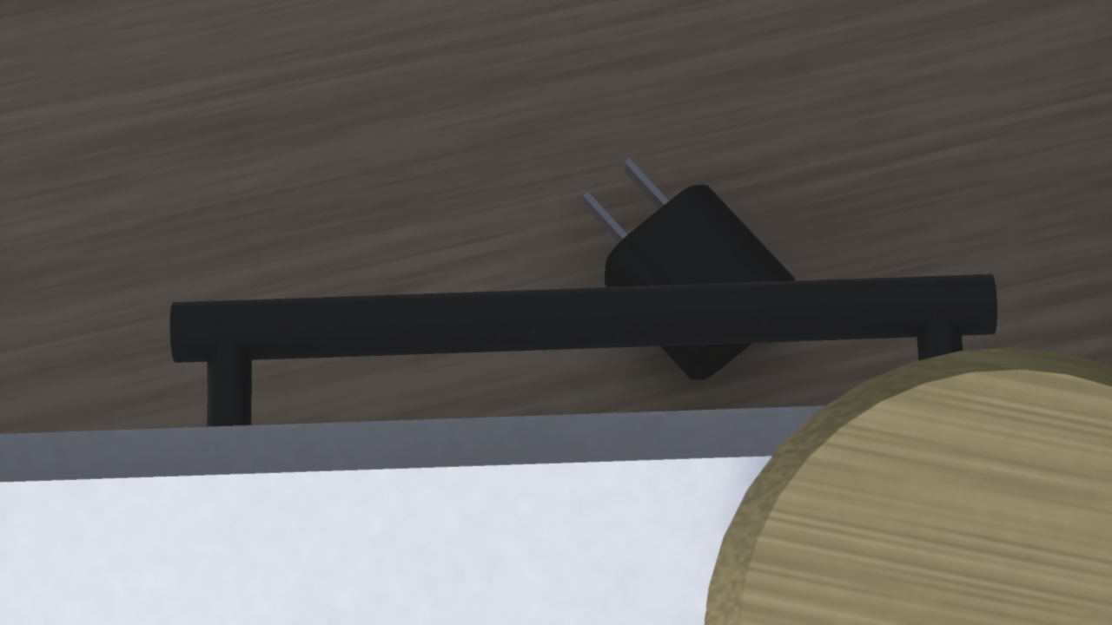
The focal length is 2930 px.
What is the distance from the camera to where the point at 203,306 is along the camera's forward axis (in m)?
0.524

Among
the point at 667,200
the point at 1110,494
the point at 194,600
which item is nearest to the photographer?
the point at 1110,494

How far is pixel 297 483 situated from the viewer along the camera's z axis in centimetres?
46.1

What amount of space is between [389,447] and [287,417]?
209 millimetres

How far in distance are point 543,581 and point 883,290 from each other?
10.0cm

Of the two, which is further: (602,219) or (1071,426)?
(602,219)

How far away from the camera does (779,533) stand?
0.344m

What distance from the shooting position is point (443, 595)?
0.455 m

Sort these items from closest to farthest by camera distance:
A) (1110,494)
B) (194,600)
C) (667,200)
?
(1110,494), (194,600), (667,200)

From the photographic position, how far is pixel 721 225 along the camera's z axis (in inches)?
26.28

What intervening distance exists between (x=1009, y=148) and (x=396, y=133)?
0.146 metres

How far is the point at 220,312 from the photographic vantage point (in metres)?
0.523

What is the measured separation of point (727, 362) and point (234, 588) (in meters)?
0.244

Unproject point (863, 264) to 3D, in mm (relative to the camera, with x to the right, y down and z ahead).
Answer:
(72, -11, 691)

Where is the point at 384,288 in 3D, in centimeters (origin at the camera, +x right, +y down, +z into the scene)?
(-4.0, -0.6, 69.1)

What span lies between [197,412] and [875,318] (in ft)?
0.705

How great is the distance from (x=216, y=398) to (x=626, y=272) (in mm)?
168

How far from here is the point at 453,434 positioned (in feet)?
1.563

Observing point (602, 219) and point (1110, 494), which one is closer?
point (1110, 494)

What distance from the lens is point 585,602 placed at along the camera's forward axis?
0.454m

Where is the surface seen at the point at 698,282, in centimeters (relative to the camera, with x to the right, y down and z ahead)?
(3.2, -0.7, 66.3)

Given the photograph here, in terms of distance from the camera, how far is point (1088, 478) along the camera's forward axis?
0.345 metres

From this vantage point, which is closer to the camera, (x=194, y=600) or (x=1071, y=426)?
(x=1071, y=426)
